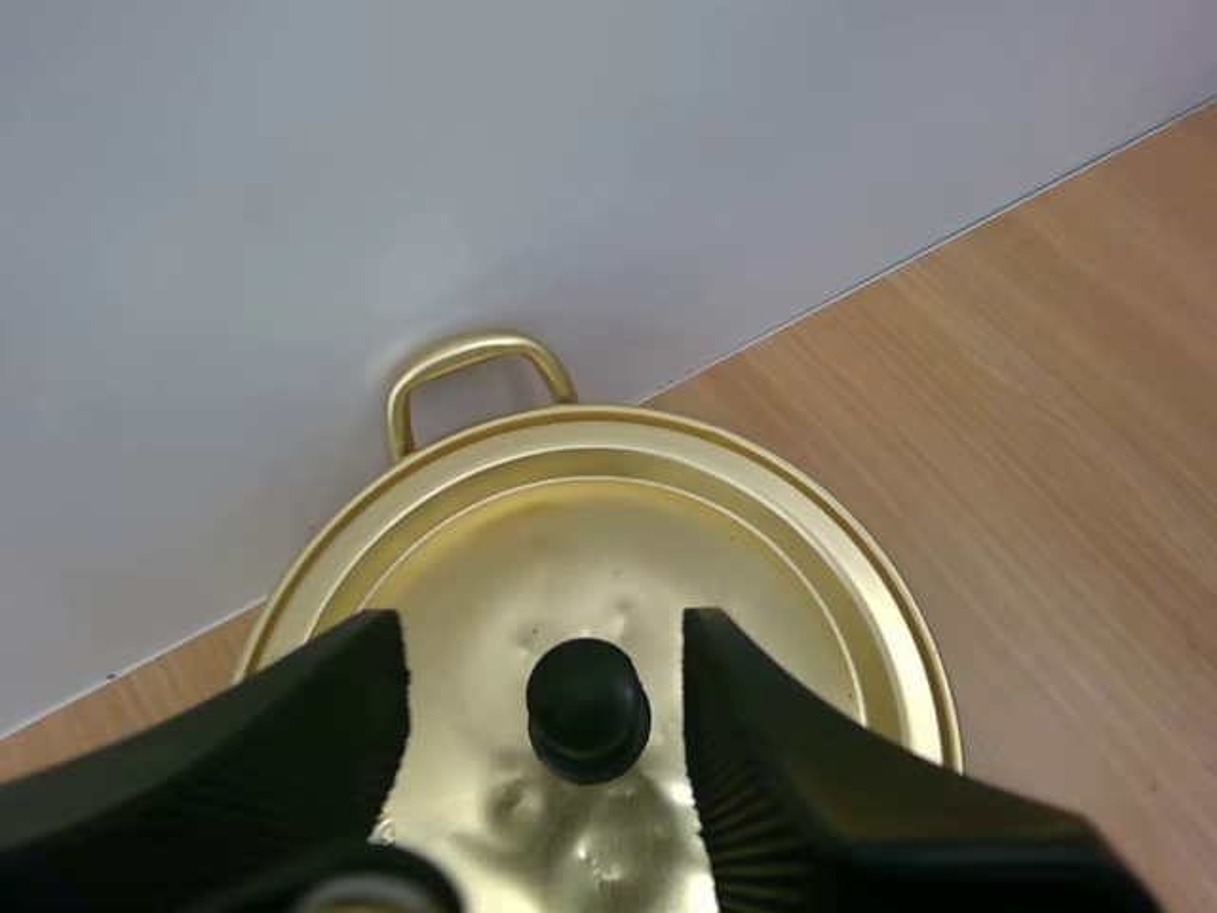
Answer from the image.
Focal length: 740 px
required jaw opening for the knob ... 2.7 centimetres
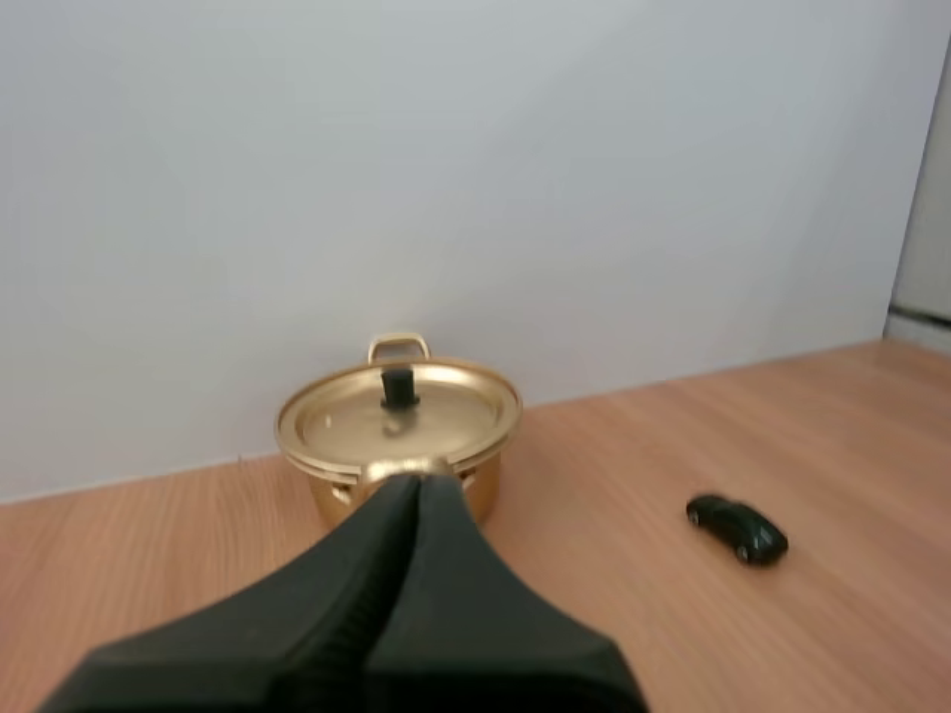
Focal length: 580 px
required jaw opening for the small dark toy car ... 3.0 centimetres
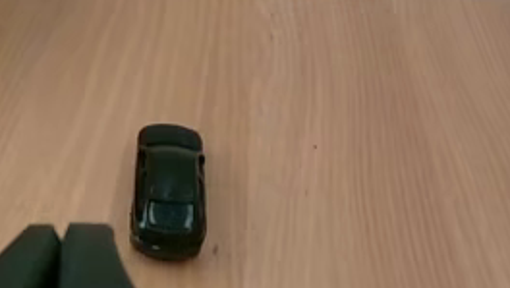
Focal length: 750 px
required jaw opening for the black car ... 2.6 centimetres
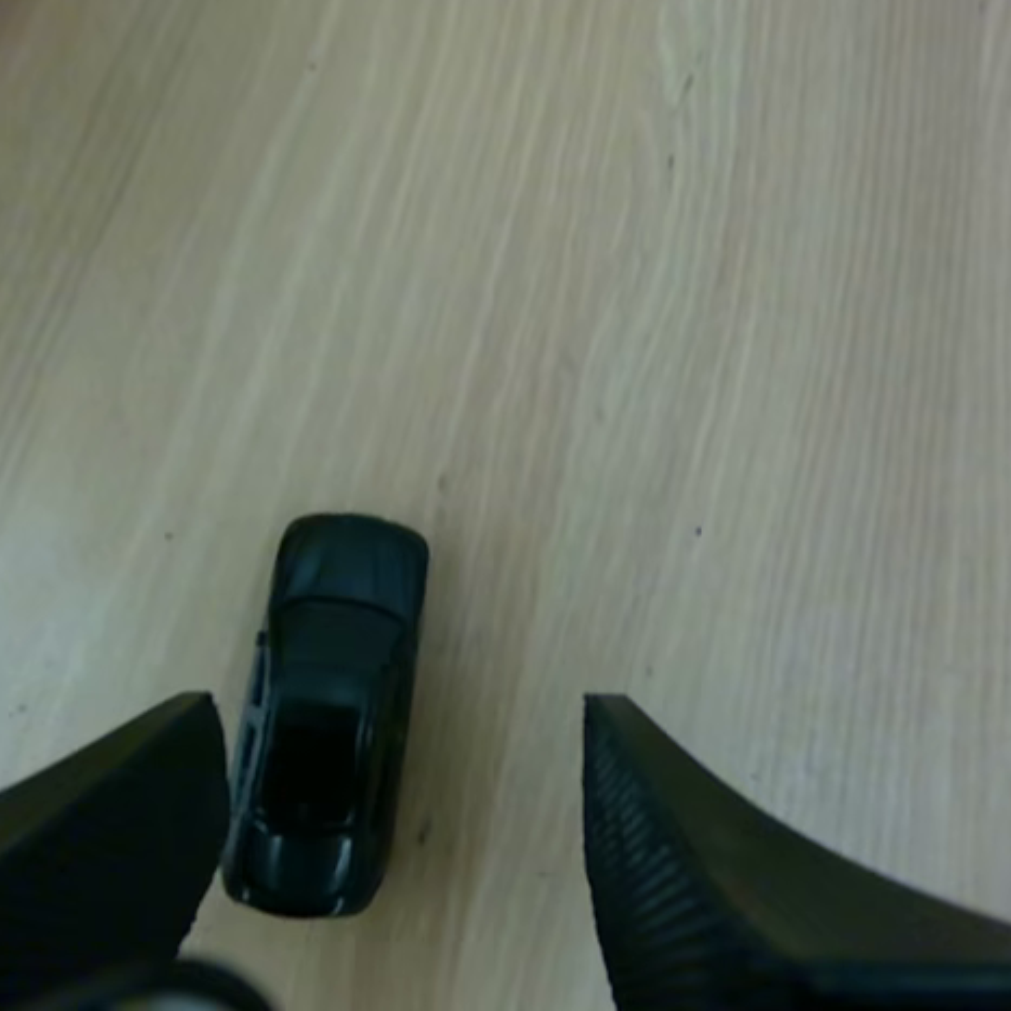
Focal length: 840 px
required jaw opening for the little black car ... 2.6 centimetres
